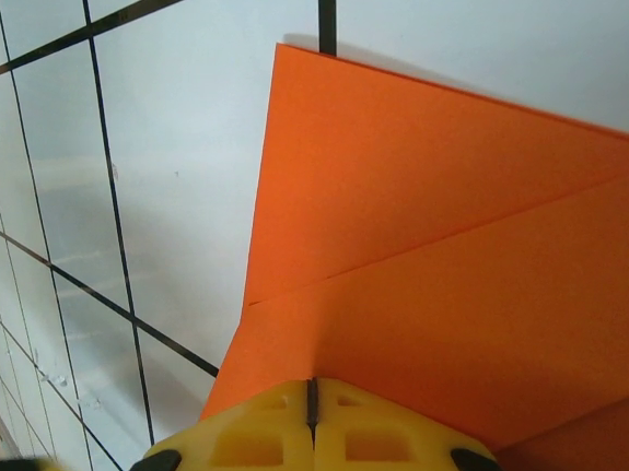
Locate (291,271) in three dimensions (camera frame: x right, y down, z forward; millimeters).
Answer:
(-5, 8, 90)

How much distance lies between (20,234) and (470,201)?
0.285 metres

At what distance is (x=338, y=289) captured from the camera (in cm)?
8.2

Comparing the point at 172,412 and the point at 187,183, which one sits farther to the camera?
the point at 172,412

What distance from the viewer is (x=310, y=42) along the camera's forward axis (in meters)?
0.077

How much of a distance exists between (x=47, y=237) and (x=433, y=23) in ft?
0.737

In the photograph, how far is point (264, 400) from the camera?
0.079 metres

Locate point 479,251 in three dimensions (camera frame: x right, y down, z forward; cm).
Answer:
(2.4, 0.2, 6.2)

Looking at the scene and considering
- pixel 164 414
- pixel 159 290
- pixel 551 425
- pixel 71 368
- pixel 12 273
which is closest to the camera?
pixel 551 425

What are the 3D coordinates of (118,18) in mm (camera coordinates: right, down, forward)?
(-55, -61, 121)

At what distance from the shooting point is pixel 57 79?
16.3 cm

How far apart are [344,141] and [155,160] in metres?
0.071

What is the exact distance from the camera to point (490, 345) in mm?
64

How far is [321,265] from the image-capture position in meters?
0.084

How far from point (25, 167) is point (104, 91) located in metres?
0.119

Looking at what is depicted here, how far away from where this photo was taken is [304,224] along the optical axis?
85 millimetres

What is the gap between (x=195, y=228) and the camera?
0.116 metres

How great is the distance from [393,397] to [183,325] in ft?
0.257

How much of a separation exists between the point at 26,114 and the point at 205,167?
14.9 cm

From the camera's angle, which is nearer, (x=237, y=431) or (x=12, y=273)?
(x=237, y=431)

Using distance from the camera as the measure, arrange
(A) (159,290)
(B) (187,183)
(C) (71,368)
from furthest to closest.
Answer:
(C) (71,368), (A) (159,290), (B) (187,183)

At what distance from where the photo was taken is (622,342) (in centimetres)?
5.3
